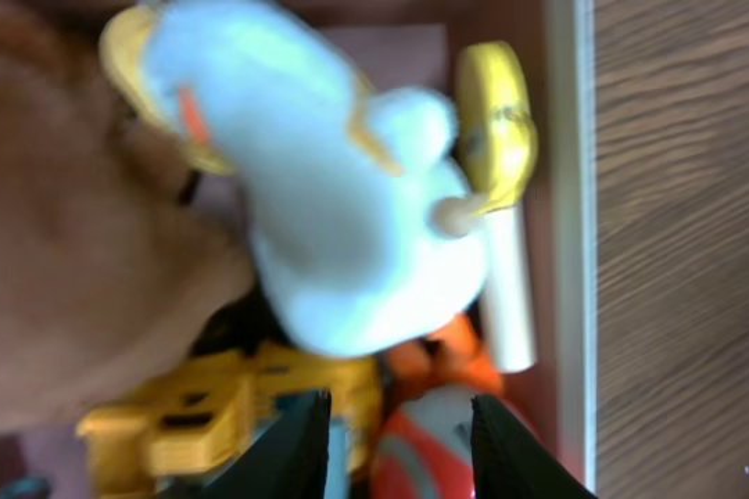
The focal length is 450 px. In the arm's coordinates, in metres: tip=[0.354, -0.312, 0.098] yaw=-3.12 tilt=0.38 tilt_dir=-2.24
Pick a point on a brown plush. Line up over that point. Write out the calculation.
Brown plush: at (100, 272)
Spot straight below the gripper: (367, 340)
Gap right in the picture ≈ -0.065 m
Gap up in the picture ≈ 0.025 m
Picture right, in the arm's axes = (cos(yaw), sin(yaw)) = (cos(-3.12), sin(-3.12)) = (-1.000, -0.022)
Picture up, in the arm's axes = (-sin(yaw), cos(yaw)) = (0.022, -1.000)
Move = gap right × picture right + gap up × picture up = -0.065 × (-1.000, -0.022) + 0.025 × (0.022, -1.000) = (0.066, -0.024) m
New position = tip + move = (0.354, -0.312) + (0.066, -0.024) = (0.420, -0.336) m
Length of the move = √(0.066² + (-0.024)²) = 0.070 m
Lined up already (within 0.02 m)? 0.070 ≥ 0.02, so no
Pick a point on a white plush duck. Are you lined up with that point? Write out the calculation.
White plush duck: at (368, 237)
Spot straight below the gripper: (367, 340)
Gap right in the picture ≈ 0.000 m
Gap up in the picture ≈ 0.031 m
Picture right, in the arm's axes = (cos(yaw), sin(yaw)) = (cos(-3.12), sin(-3.12)) = (-1.000, -0.022)
Picture up, in the arm's axes = (-sin(yaw), cos(yaw)) = (0.022, -1.000)
Move = gap right × picture right + gap up × picture up = 0.000 × (-1.000, -0.022) + 0.031 × (0.022, -1.000) = (0.001, -0.031) m
New position = tip + move = (0.354, -0.312) + (0.001, -0.031) = (0.355, -0.343) m
Length of the move = √(0.001² + (-0.031)²) = 0.031 m
Lined up (within 0.02 m)? 0.031 ≥ 0.02, so no
